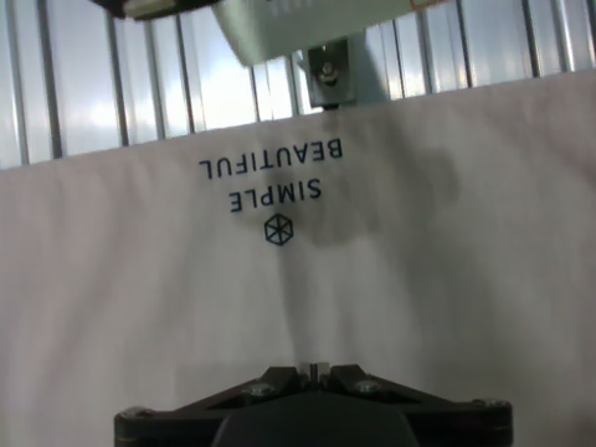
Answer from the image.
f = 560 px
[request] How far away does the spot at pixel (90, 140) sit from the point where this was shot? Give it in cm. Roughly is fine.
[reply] About 33 centimetres
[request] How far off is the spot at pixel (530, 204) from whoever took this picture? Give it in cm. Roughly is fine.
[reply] About 32 centimetres
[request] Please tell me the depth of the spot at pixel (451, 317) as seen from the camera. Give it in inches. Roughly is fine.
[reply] About 13 inches
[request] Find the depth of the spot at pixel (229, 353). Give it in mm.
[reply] About 324 millimetres
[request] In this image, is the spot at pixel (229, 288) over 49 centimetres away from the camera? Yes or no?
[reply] No
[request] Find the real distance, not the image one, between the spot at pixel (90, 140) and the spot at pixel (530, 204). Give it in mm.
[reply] About 259 millimetres
